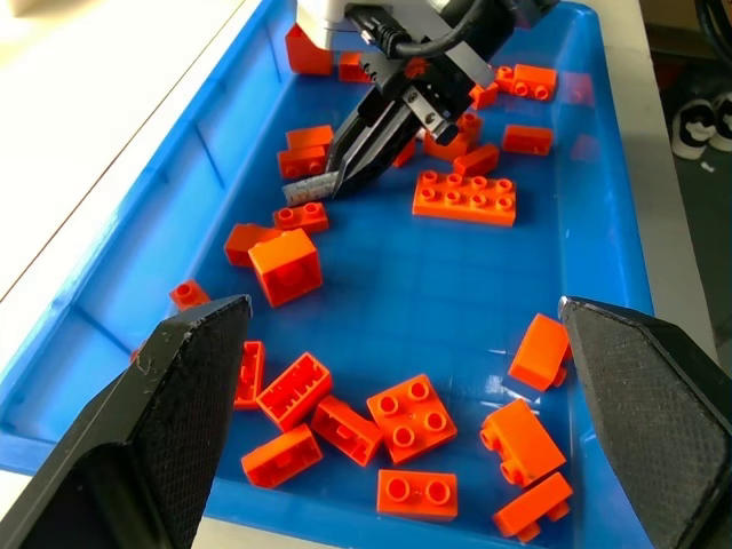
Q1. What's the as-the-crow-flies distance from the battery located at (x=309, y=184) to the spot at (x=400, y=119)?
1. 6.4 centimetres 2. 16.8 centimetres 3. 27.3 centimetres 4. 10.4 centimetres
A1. 1

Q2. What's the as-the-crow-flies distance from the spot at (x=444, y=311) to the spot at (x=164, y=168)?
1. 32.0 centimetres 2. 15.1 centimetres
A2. 2

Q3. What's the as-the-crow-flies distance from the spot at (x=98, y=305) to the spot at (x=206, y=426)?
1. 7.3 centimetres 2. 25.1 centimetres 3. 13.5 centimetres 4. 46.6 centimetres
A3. 3

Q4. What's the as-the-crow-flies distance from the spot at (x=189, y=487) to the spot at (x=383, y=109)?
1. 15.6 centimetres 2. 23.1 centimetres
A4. 2

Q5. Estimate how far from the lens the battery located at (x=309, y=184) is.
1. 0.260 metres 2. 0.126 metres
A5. 1

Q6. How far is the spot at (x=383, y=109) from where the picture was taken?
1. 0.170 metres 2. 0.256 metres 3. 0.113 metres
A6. 2

